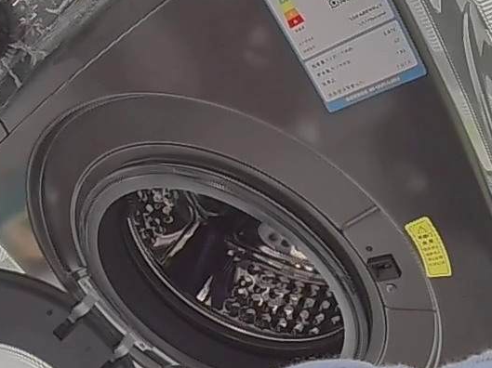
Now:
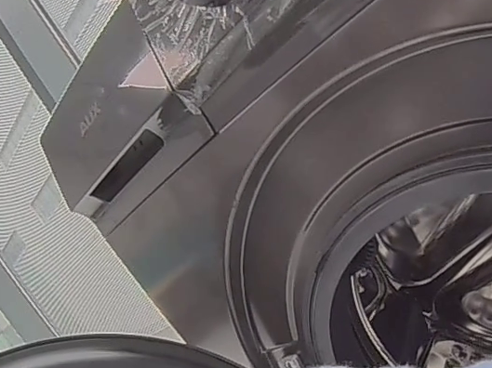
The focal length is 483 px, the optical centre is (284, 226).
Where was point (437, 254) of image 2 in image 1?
hidden
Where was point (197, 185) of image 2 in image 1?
[6, 162]
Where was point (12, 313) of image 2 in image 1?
out of view
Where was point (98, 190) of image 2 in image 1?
out of view
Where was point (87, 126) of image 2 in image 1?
out of view
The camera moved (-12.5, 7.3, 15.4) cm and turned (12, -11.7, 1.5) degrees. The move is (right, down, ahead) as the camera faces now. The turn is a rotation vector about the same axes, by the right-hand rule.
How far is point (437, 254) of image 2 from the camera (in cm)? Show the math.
In image 1: hidden, so can't triangulate
Estimated depth ~ 63.1 cm
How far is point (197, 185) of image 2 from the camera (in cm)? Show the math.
In image 1: (6, 162)
Lens distortion: too large to triangulate
Estimated depth ~ 35.8 cm
